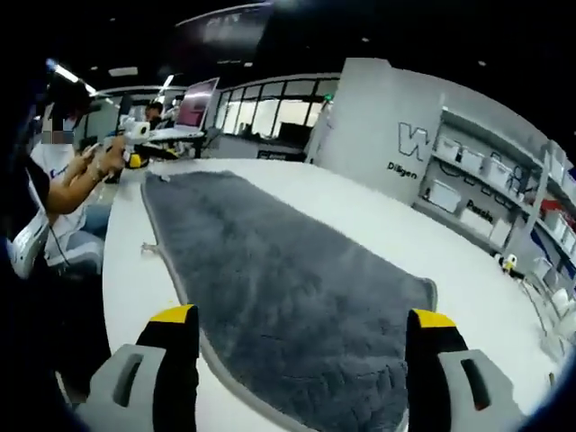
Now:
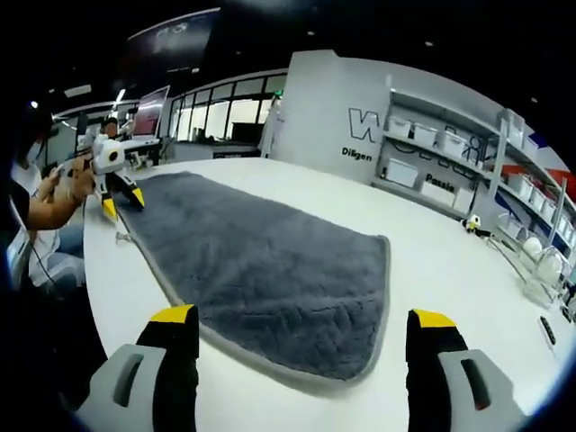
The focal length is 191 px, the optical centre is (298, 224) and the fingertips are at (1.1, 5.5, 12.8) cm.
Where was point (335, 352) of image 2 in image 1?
[369, 417]
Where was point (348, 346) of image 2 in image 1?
[383, 411]
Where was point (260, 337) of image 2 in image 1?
[295, 400]
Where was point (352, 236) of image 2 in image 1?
[401, 277]
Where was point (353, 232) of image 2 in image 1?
[403, 273]
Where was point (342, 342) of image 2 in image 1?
[379, 407]
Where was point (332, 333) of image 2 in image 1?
[370, 397]
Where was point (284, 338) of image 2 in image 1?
[322, 402]
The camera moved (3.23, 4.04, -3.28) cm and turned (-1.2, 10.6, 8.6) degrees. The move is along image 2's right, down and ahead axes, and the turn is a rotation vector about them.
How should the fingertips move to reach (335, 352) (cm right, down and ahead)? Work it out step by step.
In image 1: (369, 417)
Lens distortion: too large to triangulate
Depth by eye ≈ 13.4 cm
Right of the camera ≈ 3.1 cm
Down from the camera ≈ 10.8 cm
Offset = (right, down, depth) − fingertips = (3.1, 10.8, 13.4) − (1.1, 5.5, 12.8) = (2.0, 5.3, 0.6) cm
Between the fingers? no
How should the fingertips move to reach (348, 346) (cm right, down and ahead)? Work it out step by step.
In image 1: (383, 411)
Lens distortion: too large to triangulate
Depth by eye ≈ 14.2 cm
Right of the camera ≈ 4.5 cm
Down from the camera ≈ 10.9 cm
Offset = (right, down, depth) − fingertips = (4.5, 10.9, 14.2) − (1.1, 5.5, 12.8) = (3.4, 5.4, 1.4) cm
Between the fingers? no
